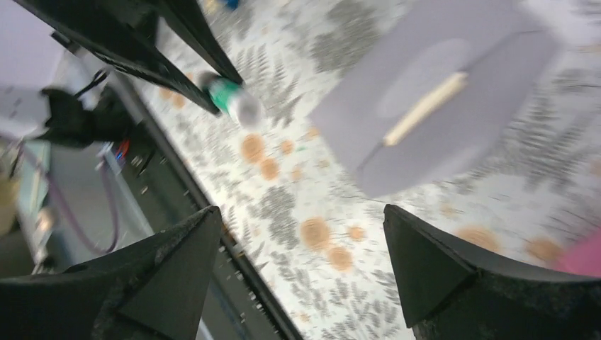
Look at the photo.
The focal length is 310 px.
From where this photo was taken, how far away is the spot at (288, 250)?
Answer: approximately 15.9 inches
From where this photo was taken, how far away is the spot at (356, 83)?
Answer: approximately 13.7 inches
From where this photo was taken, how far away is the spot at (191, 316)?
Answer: approximately 4.4 inches
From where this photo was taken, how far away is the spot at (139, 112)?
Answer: approximately 21.8 inches
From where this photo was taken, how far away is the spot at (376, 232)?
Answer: approximately 13.5 inches
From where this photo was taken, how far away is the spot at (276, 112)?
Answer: approximately 16.0 inches
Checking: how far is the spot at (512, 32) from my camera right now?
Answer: approximately 10.7 inches
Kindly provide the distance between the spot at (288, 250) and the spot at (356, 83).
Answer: approximately 8.9 inches
